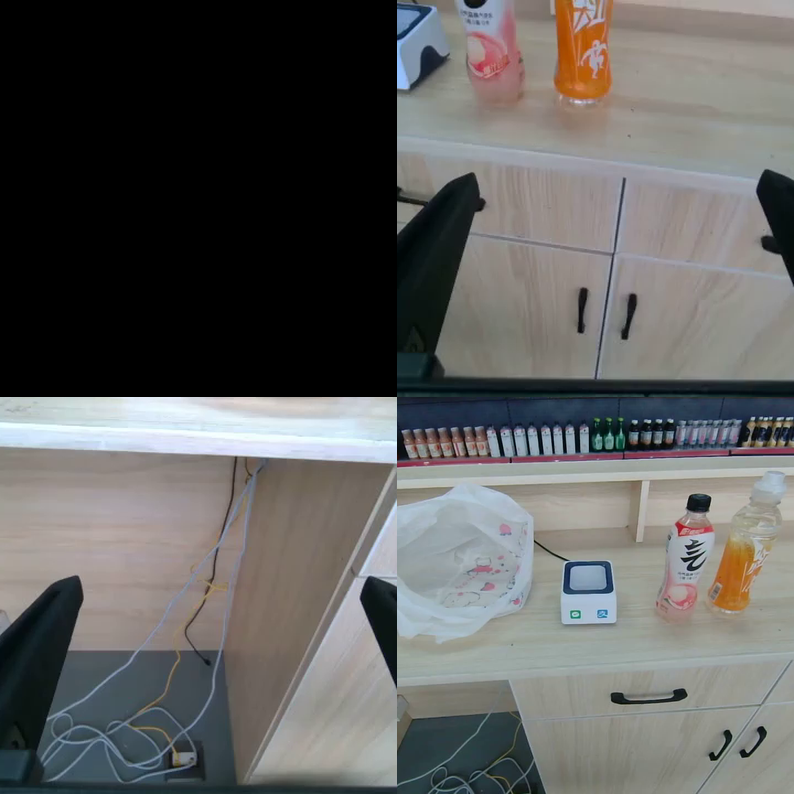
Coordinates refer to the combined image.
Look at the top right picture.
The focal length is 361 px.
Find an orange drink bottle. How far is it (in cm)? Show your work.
Location: (581, 50)
Edge pixels: (557, 53), (609, 53)
Span in the image = 609 - 557 = 52 px
Real span ~ 5.7 cm
Depth = focal length * real span / span in the image = 361 * 5.7 / 52 = 39.6 cm
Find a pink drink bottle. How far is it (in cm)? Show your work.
Location: (491, 50)
Edge pixels: (467, 54), (518, 46)
Span in the image = sqrt((518 - 467)**2 + (54 - 46)**2) = 52 px
Real span ~ 5.6 cm
Depth = focal length * real span / span in the image = 361 * 5.6 / 52 = 38.9 cm
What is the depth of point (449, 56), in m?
0.520
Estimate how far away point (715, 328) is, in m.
0.597
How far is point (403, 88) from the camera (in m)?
0.440
